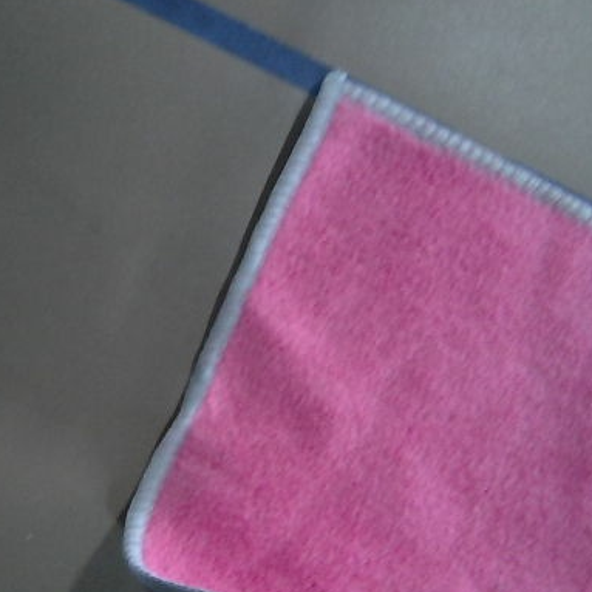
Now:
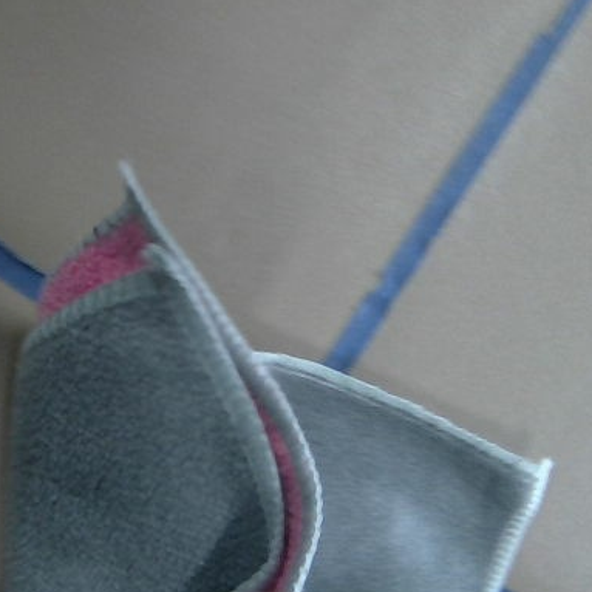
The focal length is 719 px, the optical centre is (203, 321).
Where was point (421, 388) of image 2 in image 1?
out of view
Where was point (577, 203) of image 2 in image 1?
out of view
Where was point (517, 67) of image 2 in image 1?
out of view
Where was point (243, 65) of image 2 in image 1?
out of view
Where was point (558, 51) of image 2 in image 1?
out of view
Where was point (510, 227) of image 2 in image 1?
out of view
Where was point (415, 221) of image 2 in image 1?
out of view
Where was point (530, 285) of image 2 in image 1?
out of view
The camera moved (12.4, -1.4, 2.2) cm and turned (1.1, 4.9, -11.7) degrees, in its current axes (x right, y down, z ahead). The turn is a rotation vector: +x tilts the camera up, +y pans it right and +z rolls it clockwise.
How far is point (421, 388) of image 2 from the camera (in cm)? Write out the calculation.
Same point in image 1: out of view, so can't triangulate
Depth ≈ 24.5 cm
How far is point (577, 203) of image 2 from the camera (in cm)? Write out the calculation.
Same point in image 1: out of view, so can't triangulate
Depth ≈ 25.5 cm
